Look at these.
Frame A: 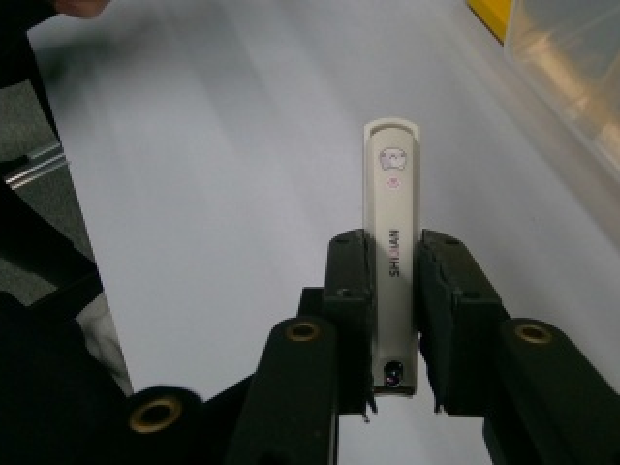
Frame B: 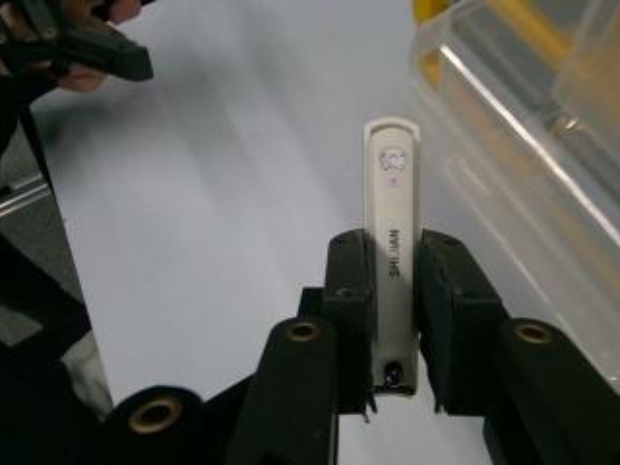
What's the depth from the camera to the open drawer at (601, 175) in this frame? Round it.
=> Its depth is about 21 cm.
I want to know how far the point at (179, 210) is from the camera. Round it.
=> The point at (179, 210) sits about 35 cm away.
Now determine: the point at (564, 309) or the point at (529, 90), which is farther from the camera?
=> Looks like the point at (564, 309).
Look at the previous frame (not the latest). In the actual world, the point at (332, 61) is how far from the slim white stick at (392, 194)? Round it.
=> About 25 cm apart.
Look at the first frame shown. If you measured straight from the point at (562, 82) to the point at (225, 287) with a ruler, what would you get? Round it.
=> Around 24 cm.
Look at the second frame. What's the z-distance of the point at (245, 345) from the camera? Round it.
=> About 29 cm from the camera.
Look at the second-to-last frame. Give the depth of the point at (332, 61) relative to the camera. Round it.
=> 31 cm.
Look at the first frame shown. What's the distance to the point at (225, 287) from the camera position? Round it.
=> The point at (225, 287) sits about 27 cm away.
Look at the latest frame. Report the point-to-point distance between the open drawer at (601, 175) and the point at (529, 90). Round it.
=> About 6 cm apart.
